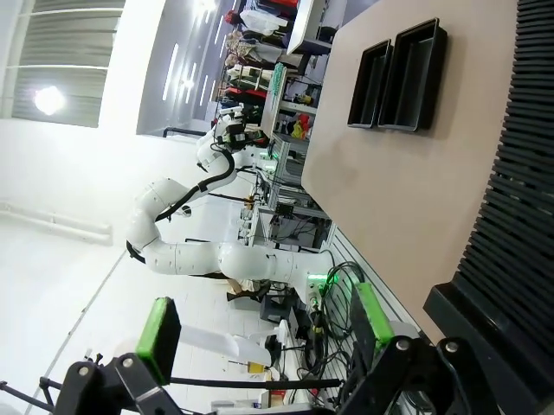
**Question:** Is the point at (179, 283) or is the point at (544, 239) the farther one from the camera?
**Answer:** the point at (179, 283)

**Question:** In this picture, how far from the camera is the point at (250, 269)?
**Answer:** about 1.00 meters

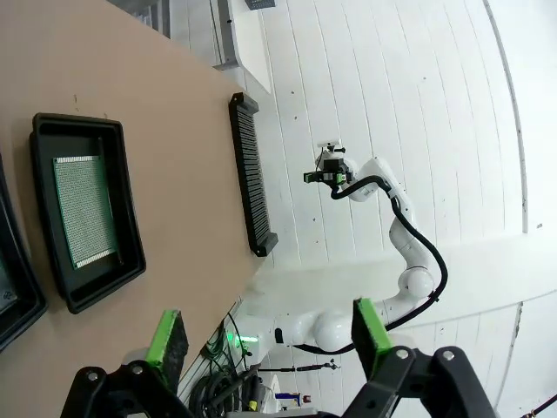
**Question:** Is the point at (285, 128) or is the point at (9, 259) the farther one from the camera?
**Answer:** the point at (285, 128)

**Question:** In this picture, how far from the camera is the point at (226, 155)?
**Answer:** about 0.79 meters

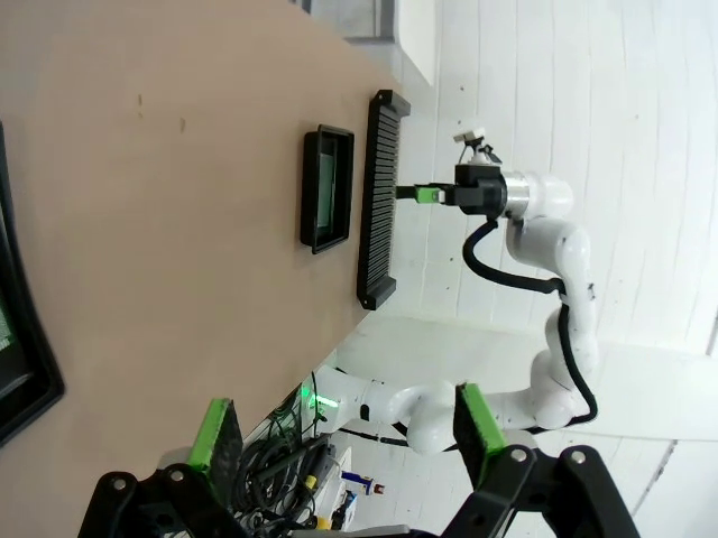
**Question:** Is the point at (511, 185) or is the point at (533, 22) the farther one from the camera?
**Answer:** the point at (533, 22)

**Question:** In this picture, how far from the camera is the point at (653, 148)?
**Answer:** about 1.56 meters

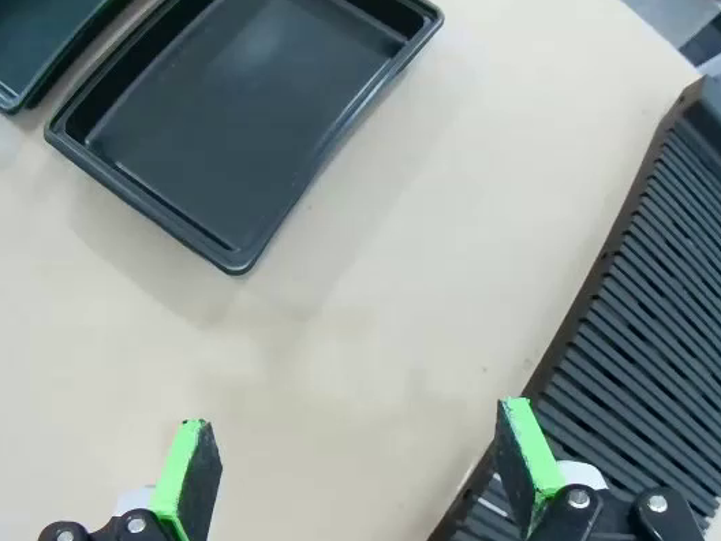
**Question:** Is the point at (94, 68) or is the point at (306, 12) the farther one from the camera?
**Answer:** the point at (306, 12)

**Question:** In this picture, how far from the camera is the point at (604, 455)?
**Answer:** about 0.24 meters

